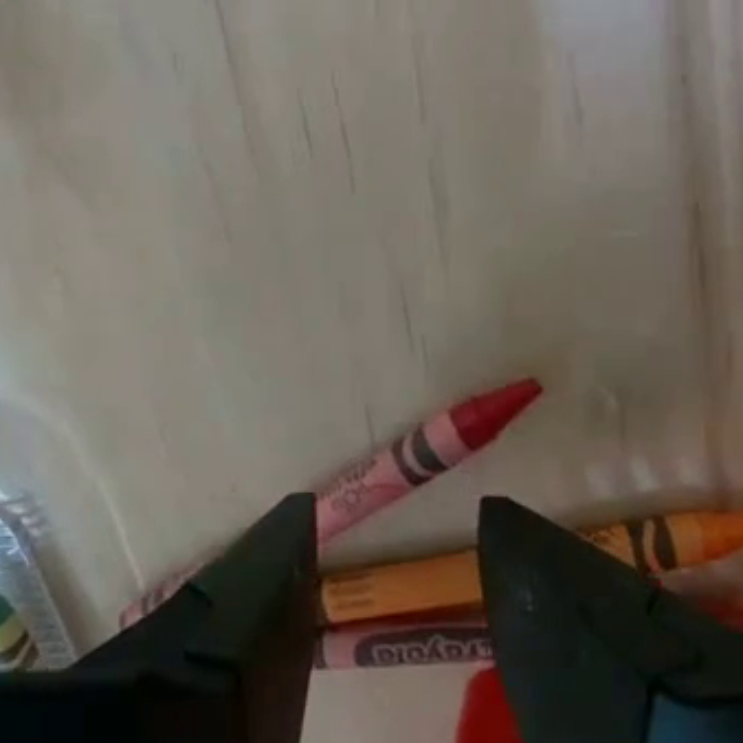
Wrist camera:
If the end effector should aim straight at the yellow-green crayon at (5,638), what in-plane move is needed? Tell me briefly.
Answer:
Correction is 76 millimetres to the left and 38 millimetres down.
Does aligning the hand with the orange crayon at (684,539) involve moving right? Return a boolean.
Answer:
true
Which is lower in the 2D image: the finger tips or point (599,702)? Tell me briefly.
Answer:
Point (599,702) is lower in the 2D image.
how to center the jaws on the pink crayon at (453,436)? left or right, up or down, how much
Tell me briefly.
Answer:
Just 9 millimetres to the right and 12 millimetres up.
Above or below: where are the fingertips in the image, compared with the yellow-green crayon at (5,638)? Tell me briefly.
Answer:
In the image, the fingertips are above the yellow-green crayon at (5,638).
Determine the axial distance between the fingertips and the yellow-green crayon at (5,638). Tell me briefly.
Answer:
Around 20 millimetres forward.
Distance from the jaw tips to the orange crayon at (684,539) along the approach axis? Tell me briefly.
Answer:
Approximately 5 millimetres.
